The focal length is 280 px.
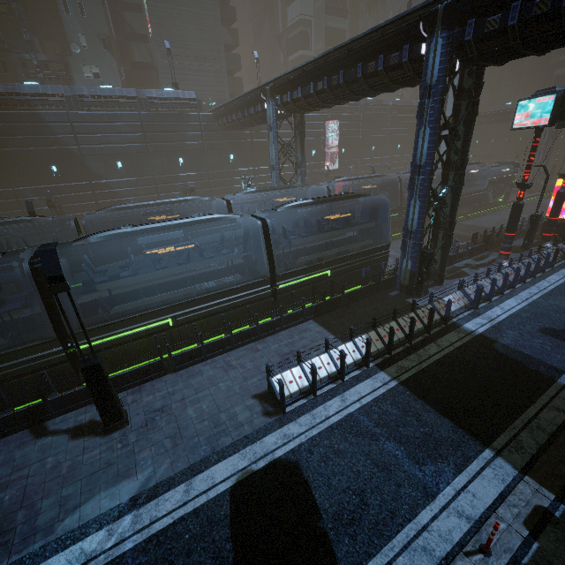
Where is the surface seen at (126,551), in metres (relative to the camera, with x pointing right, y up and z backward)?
(-3.26, -5.63, -5.92)

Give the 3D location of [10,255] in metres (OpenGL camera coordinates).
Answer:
(-14.31, 1.41, -14.84)

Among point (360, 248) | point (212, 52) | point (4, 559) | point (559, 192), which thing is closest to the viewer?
point (4, 559)

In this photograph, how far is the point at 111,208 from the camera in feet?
51.9

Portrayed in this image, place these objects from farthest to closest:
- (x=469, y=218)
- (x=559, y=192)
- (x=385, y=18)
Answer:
(x=385, y=18) > (x=469, y=218) > (x=559, y=192)

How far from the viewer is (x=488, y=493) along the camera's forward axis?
652cm

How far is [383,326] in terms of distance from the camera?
37.9ft

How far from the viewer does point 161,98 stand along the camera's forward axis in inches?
1147

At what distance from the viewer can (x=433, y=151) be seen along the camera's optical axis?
12156mm

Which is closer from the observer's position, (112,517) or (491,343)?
(112,517)

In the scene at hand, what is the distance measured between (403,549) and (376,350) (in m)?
5.96

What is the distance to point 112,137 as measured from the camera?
27.7 metres

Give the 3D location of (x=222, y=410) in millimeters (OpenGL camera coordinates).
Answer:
(-1937, -4114, -9047)

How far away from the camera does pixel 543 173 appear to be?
1914 inches

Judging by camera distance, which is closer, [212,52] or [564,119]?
[564,119]

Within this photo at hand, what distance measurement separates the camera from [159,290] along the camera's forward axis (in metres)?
13.5

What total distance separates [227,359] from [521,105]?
20.6 meters

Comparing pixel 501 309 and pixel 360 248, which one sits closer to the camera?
pixel 501 309

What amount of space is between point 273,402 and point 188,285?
706 centimetres

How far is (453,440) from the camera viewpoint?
7719 mm

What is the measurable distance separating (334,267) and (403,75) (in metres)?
9.35

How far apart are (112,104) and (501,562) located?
37.5 metres

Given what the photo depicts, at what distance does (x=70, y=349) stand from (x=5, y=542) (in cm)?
591
